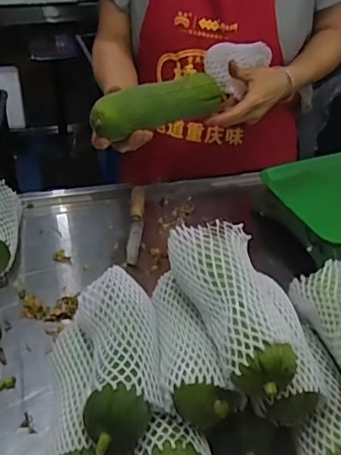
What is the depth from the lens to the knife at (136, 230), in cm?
94.0
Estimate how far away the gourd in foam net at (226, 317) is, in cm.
56.9
